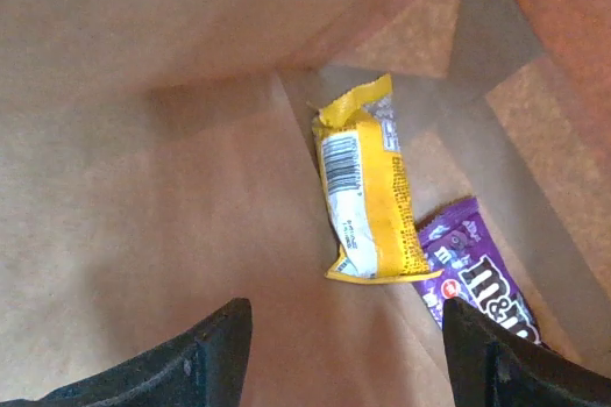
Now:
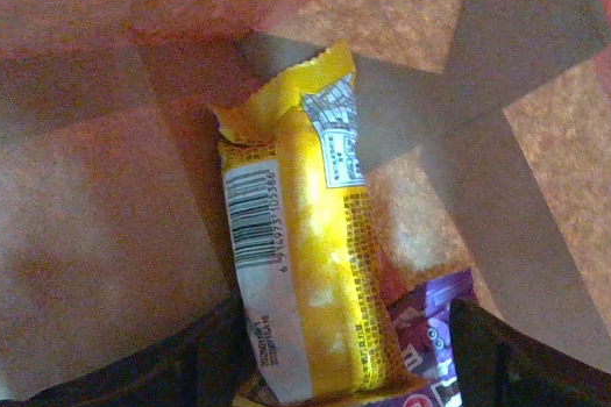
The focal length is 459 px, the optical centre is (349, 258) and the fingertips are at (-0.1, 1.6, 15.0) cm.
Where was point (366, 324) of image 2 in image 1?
[406, 231]
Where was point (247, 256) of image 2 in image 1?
[339, 184]
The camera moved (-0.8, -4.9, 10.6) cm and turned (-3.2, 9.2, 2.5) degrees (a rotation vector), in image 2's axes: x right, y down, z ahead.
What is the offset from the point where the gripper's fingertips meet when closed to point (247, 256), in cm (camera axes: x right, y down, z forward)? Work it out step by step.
Same point in image 1: (339, 184)
Lens distortion: small
Without the rotation = (339, 184) rotated by (3.2, -9.2, -2.5) degrees = (260, 158)
Disparity in y = 158 - 256 = -98 px
Pixels from centre = 158 - 258 = -100 px
Depth = (focal length * move down - pixels from centre * move ahead) / disparity = (459 * (-4.9) - (-100) * 10.6) / (-98) = (-2249.1 - (-1060)) / (-98) = -1189.1 / (-98) = 12.1 cm
Right of the camera = (x - centre x) * depth / focal length = (247 - 349) * 12.1 / 459 = -2.7 cm
Down from the camera = (y - centre y) * depth / focal length = (256 - 258) * 12.1 / 459 = -0.1 cm
From the fingertips = (right, down, depth) - fingertips = (-2.7, -0.1, 12.1) - (-0.1, 1.6, 15.0) = (-2.6, -1.7, -2.9) cm
Between the fingers? no
